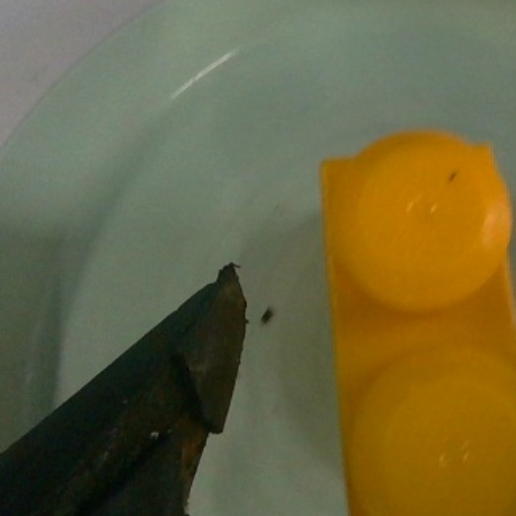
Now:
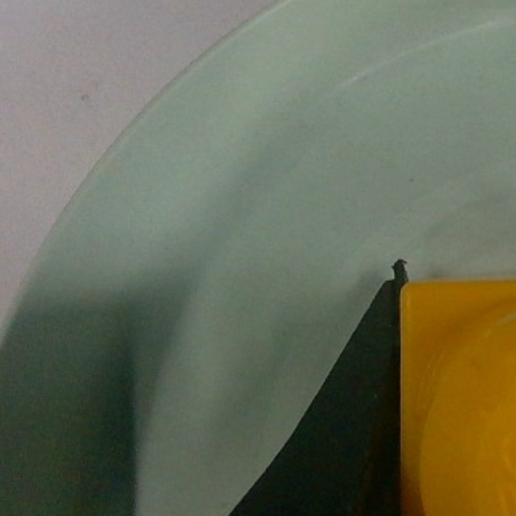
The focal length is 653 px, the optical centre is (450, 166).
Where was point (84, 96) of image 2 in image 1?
[30, 84]
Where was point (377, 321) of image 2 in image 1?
on the gripper
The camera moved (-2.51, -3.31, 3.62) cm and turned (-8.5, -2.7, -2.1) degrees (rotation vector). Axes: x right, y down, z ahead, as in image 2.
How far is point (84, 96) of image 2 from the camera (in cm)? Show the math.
In image 1: (30, 84)
Lens distortion: small
With the camera's turn undone = (30, 84) rotated by (8.5, 2.7, 2.1) degrees = (65, -28)
Parallax in y = -28 − 96 = -124 px
Pixels from centre = -28 − 166 = -194 px
Depth = (focal length × move down − pixels from centre × move ahead) ÷ parallax = (653 × (-3.31) − (-194) × 3.62) ÷ (-124) = (-2161.43 − (-702.28)) ÷ (-124) = -1459.15 ÷ (-124) = 11.8 cm
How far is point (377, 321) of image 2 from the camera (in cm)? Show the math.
In image 1: it moves with the camera, so can't triangulate
Depth by eye ≈ 8.4 cm
